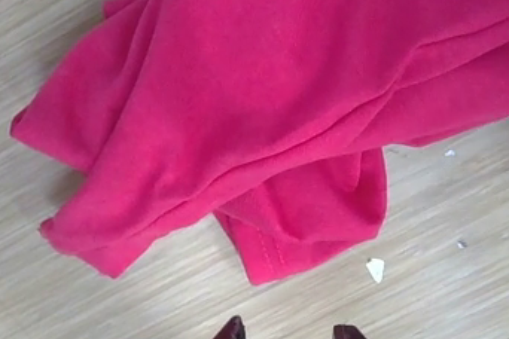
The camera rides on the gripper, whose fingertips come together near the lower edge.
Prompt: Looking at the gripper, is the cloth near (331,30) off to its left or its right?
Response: Pretty sure it's right.

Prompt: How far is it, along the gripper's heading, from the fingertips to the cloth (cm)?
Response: Around 10.7 cm to go.

